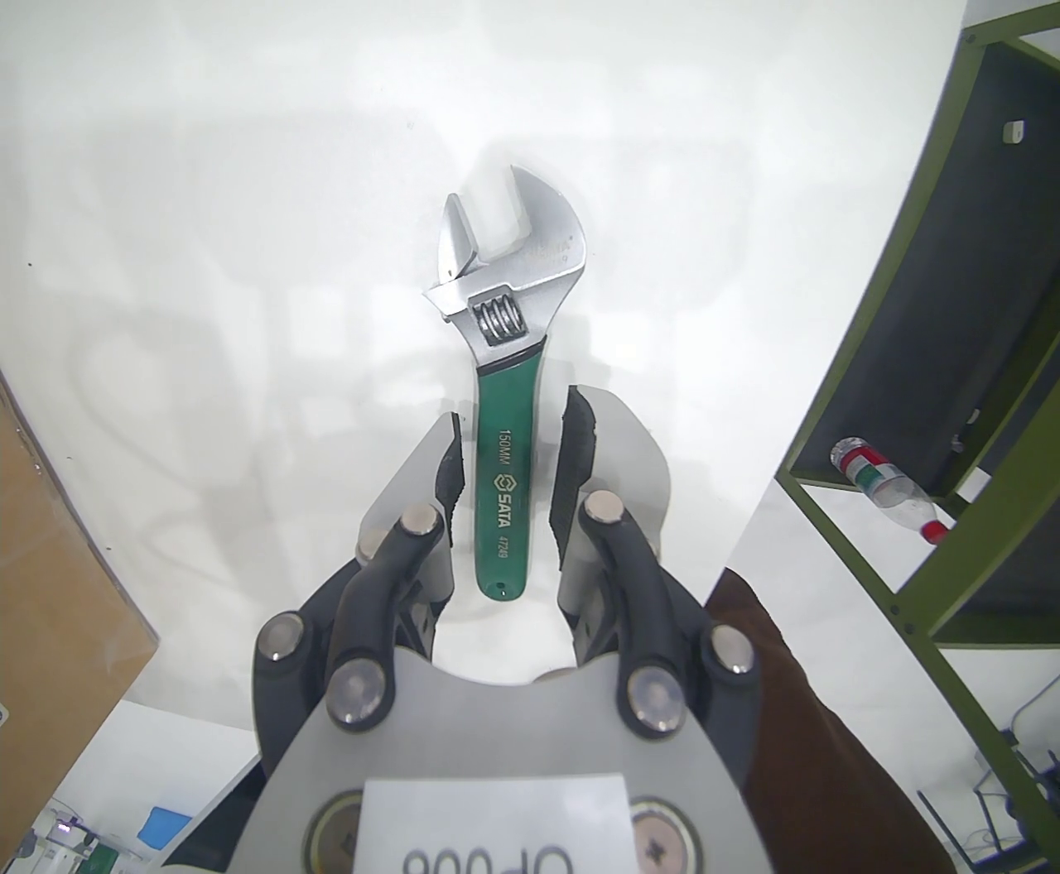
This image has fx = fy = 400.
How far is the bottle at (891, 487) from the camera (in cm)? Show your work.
True span: about 6.6 cm
Edge pixels: (875, 506), (905, 473)
Span in pixels = sqrt((905 - 875)^2 + (506 - 473)^2) = 45 px
Distance from the camera = focal length * true span / span in pixels = 400 * 6.6 / 45 = 58.7 cm
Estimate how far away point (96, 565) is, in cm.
18.7
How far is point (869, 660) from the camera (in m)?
1.159
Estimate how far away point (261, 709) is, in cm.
6.2
